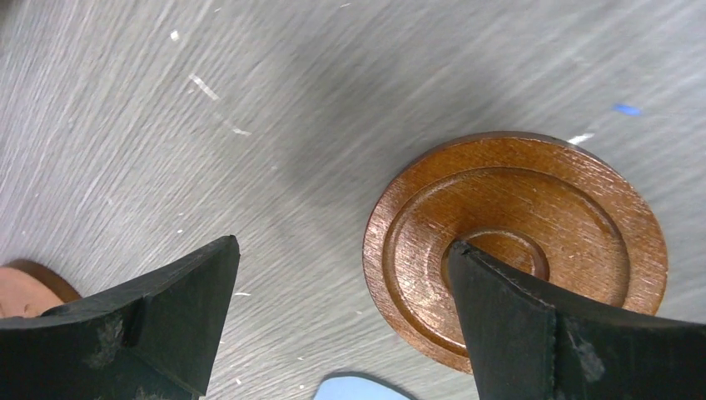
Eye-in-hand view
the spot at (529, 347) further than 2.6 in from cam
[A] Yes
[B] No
A
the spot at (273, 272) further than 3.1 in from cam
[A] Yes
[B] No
A
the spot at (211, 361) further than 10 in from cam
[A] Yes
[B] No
B
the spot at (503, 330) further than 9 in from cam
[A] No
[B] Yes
A
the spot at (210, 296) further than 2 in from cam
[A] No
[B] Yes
B
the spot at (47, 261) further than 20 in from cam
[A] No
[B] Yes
A
